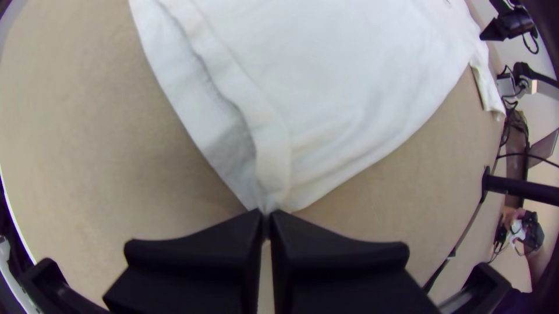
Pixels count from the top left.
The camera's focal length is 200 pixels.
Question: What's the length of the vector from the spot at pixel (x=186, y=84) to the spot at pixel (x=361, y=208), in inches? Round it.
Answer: It's about 6 in.

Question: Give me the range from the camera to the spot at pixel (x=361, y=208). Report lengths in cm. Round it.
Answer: It's 13 cm away.

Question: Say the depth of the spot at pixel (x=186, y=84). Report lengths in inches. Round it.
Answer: It's 4 in away.

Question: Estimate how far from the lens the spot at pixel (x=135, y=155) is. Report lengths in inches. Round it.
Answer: Its depth is about 4 in.

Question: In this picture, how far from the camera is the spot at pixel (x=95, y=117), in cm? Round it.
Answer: Approximately 10 cm.

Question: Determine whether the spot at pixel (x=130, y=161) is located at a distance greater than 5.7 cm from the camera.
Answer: yep

